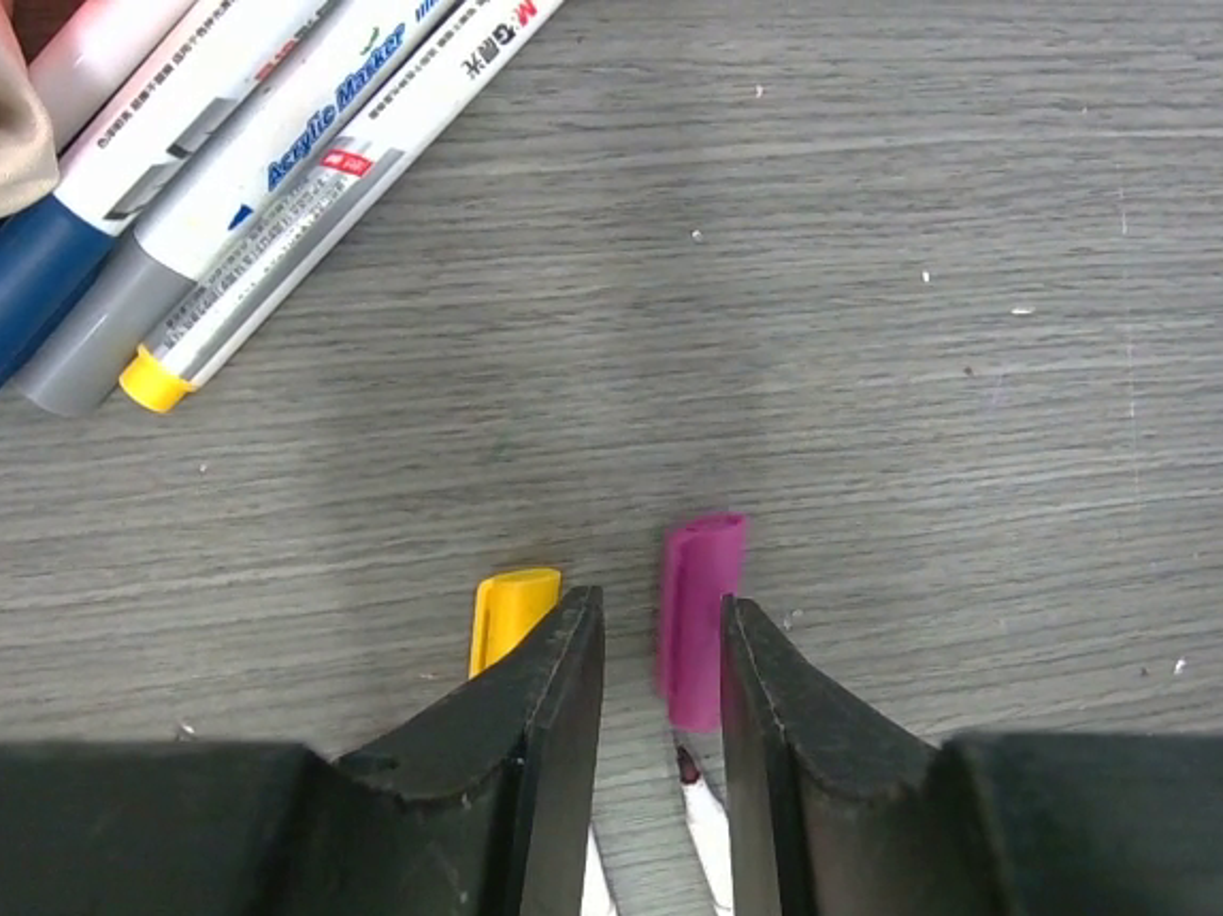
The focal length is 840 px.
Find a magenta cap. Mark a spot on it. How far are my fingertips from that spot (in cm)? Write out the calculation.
Where the fingertips would meet: pixel (657, 609), depth ≈ 14.9 cm
Magenta cap: pixel (704, 552), depth ≈ 15.9 cm
Ahead = object depth - fingertip depth = 15.9 - 14.9 = 1.0 cm
Right of the fingertips ≈ 0.9 cm
Down from the fingertips ≈ -1.0 cm
Straight-line distance = √(ahead² + right² + down²) = √(1.0² + 0.9² + (-1.0)²) = 1.7 cm
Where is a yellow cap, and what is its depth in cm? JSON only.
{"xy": [145, 382], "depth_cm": 13.3}
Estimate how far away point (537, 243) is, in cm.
14.7
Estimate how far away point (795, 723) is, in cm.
8.7
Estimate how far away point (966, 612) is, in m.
0.176
